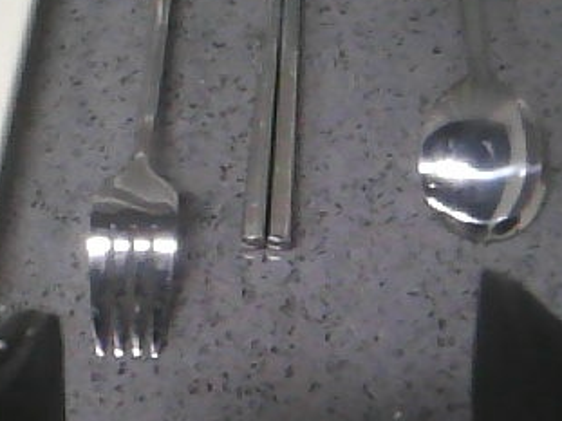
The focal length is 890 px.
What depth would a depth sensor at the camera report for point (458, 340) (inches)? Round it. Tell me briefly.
Close to 10 inches.

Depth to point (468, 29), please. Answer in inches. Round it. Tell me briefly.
Approximately 11 inches.

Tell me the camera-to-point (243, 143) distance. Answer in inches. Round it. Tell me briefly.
11 inches or so.

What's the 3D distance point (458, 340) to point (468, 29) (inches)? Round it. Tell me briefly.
Around 4 inches.

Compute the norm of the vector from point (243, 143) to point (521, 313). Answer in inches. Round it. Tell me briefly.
About 7 inches apart.

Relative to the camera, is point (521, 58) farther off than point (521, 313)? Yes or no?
yes

